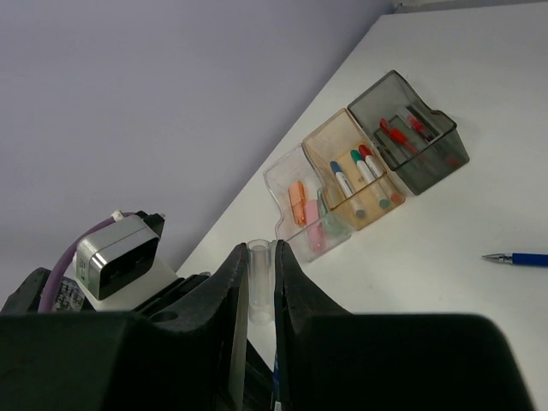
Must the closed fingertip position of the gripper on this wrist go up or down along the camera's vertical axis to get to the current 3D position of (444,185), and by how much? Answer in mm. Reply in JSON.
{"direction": "up", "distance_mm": 46}

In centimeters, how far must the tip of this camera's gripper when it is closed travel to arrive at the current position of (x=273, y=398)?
11.9

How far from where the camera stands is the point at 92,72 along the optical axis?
1.695 feet

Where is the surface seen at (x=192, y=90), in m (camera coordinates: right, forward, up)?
(-0.147, 0.592, 0.207)

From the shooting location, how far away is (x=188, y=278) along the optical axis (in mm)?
238

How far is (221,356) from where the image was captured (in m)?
0.07

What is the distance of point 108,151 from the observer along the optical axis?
0.57 metres

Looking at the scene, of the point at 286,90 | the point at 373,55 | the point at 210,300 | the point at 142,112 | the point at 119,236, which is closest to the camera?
the point at 210,300

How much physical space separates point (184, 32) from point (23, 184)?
35.9 centimetres

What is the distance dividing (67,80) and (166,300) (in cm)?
45.5

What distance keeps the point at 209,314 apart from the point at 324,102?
630 millimetres

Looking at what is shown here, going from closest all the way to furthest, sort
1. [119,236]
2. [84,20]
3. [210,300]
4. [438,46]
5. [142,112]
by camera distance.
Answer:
[210,300] → [119,236] → [84,20] → [438,46] → [142,112]

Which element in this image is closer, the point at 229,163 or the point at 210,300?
the point at 210,300

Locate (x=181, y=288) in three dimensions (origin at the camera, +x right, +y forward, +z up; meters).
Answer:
(-0.064, 0.228, -0.054)

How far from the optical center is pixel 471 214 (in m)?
0.35

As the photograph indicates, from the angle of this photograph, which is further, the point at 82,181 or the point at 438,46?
the point at 82,181

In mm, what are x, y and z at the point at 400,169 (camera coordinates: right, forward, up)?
(137, 370, 42)

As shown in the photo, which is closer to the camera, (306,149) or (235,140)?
(306,149)

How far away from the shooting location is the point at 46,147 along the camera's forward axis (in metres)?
0.53

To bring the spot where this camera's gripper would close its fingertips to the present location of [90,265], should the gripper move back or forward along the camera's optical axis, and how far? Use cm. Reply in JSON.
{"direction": "forward", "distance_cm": 4.3}

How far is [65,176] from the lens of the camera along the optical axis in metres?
0.56

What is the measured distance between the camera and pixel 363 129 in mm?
457

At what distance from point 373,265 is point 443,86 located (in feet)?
0.91

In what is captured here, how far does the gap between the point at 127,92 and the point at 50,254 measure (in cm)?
32.3

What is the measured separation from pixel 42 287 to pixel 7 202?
411mm

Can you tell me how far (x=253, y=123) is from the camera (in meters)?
0.67

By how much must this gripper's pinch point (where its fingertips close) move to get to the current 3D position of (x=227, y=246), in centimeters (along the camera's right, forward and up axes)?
(-8.4, 47.3, -5.1)
